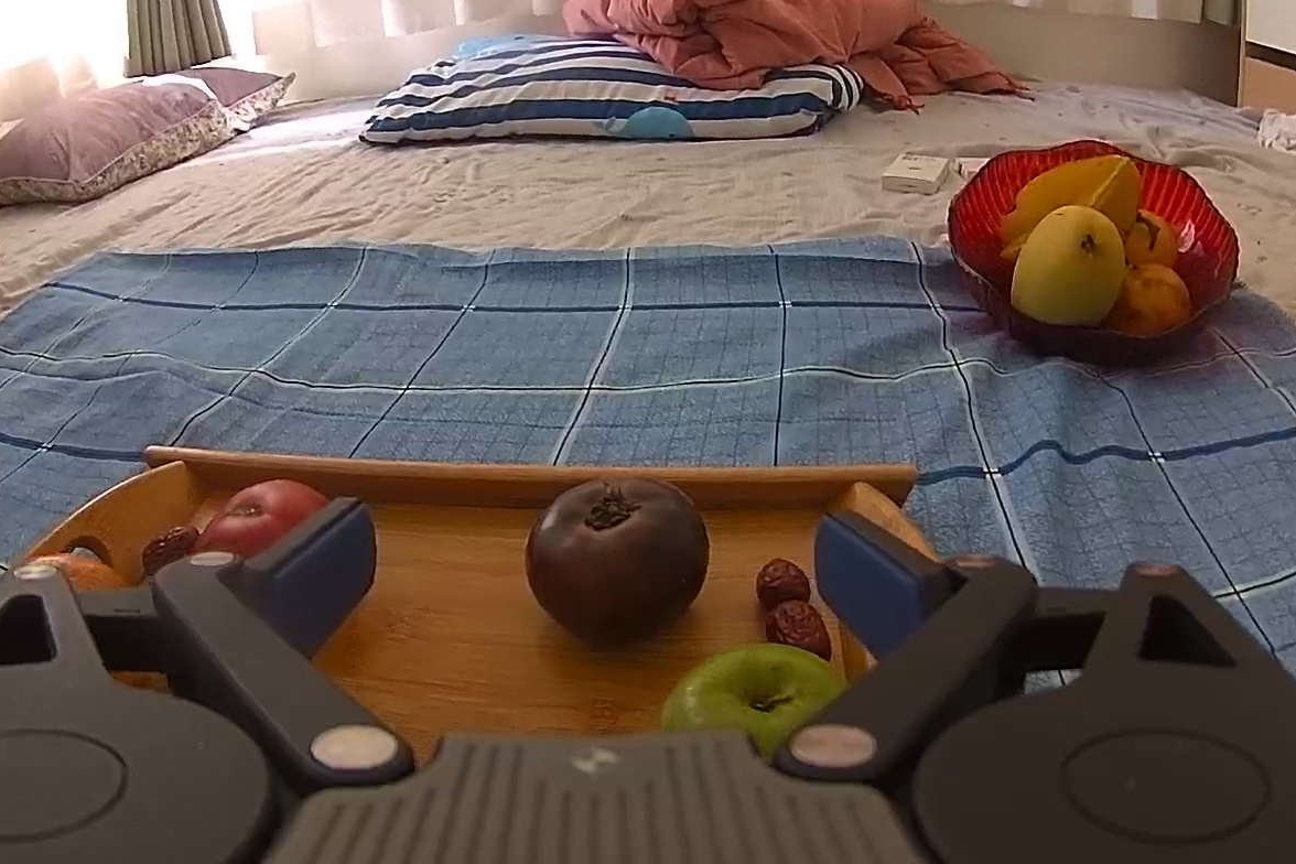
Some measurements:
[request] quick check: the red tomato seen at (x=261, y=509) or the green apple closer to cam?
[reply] The green apple.
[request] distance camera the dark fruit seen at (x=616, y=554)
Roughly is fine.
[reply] 26 centimetres.
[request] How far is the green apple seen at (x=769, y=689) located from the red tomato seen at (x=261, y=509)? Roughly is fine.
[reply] 20 centimetres.
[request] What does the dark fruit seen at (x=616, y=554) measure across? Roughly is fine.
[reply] 6 centimetres.
